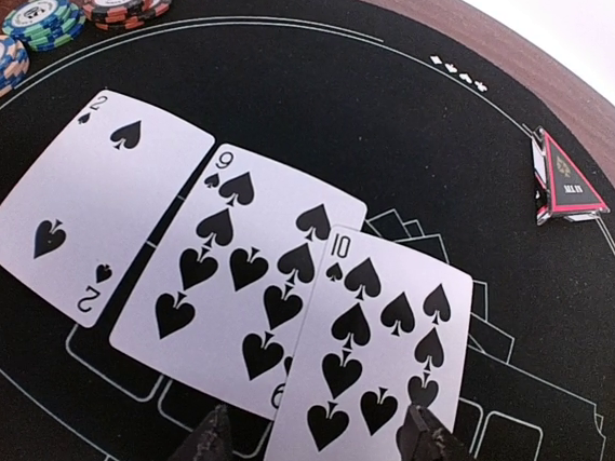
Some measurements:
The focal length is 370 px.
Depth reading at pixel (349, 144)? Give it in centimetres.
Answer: The depth is 15.2 cm.
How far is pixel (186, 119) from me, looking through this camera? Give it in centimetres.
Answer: 14.0 cm from the camera.
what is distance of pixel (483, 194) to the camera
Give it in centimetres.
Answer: Roughly 15.8 cm.
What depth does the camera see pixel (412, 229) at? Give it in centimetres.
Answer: The depth is 14.0 cm.
